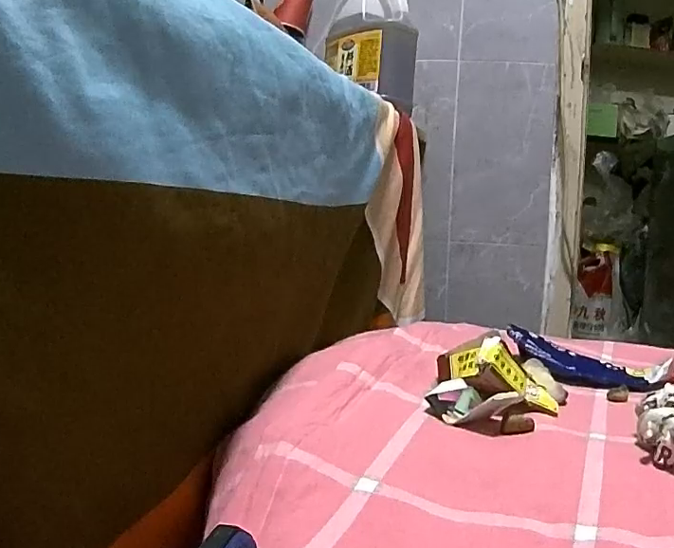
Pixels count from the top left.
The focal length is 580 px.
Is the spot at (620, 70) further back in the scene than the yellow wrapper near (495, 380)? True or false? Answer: True.
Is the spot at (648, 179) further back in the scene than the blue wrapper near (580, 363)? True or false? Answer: True.
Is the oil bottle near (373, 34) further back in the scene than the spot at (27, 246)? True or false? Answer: True.
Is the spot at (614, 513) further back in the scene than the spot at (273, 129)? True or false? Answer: False.
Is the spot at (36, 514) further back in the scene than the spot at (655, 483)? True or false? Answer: False.
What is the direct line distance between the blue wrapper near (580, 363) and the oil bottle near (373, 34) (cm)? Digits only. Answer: 53.6
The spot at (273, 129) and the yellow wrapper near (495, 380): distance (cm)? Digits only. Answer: 21.3
